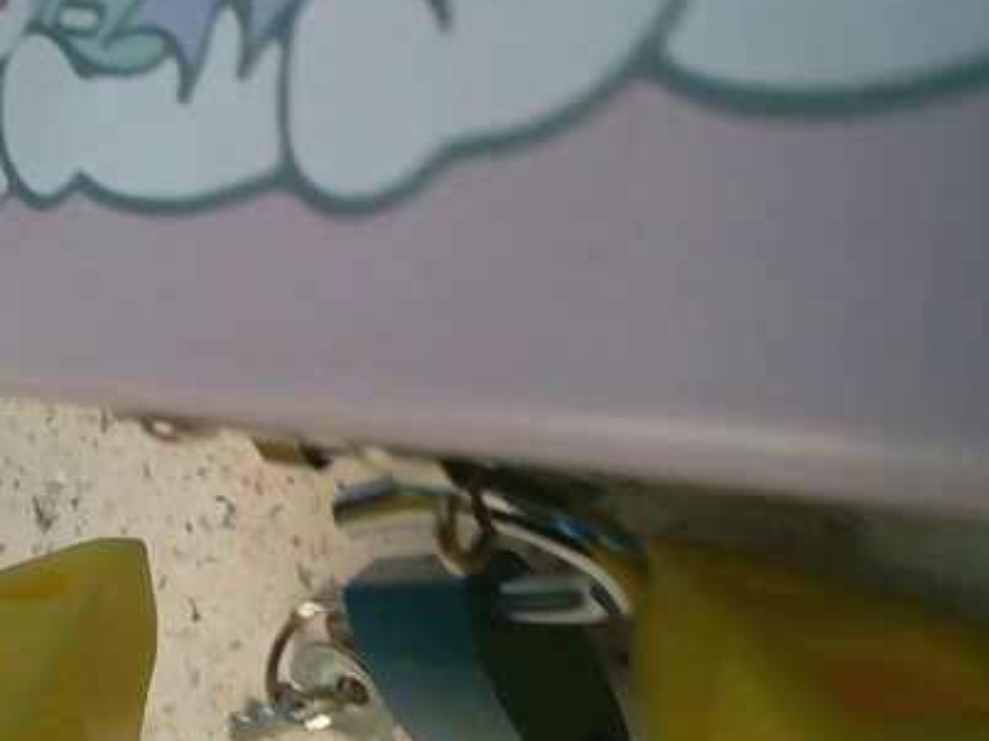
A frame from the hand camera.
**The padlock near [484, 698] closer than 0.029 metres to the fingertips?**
yes

